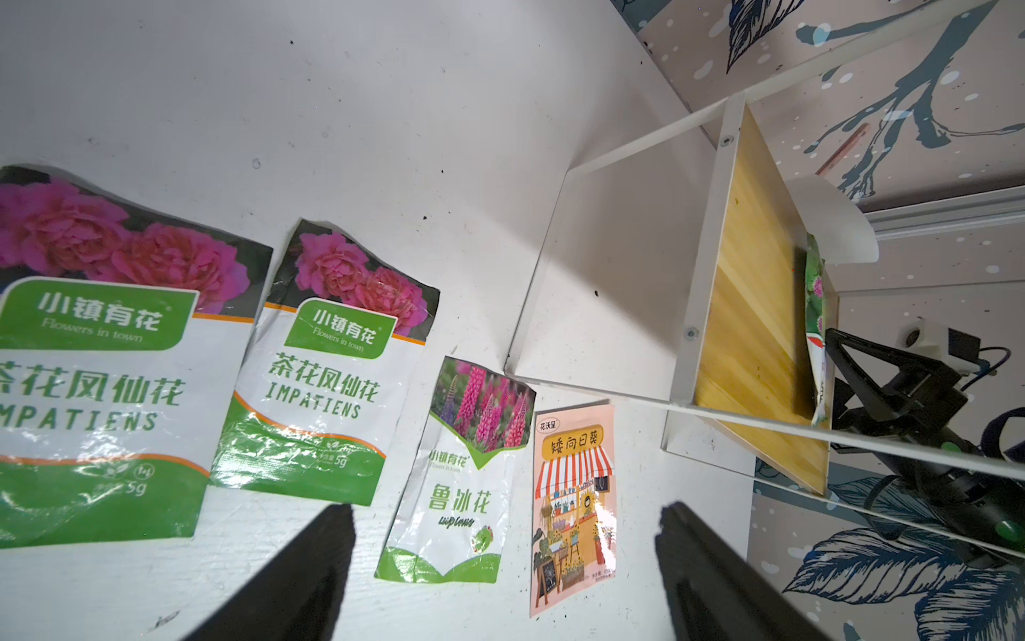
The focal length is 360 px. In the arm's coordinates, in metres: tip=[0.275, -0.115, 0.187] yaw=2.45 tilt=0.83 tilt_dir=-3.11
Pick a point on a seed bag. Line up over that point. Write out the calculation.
Seed bag: pixel (129, 303)
Going straight down, the gripper lands at: (335, 408)
Error right in the image ≈ -0.092 m
Error up in the image ≈ 0.059 m
Image right, in the arm's axes = (cos(yaw), sin(yaw)) = (cos(2.45), sin(2.45)) = (-0.770, 0.638)
Image up, in the arm's axes = (-sin(yaw), cos(yaw)) = (-0.638, -0.770)
Move = error right * image right + error up * image up = -0.092 * (-0.770, 0.638) + 0.059 * (-0.638, -0.770) = (0.033, -0.104) m
New position = tip + move = (0.275, -0.115) + (0.033, -0.104) = (0.308, -0.219) m
Length of the move = sqrt(0.033^2 + (-0.104)^2) = 0.109 m
Lined up before moving (within 0.02 m)? 0.109 >= 0.02, so no
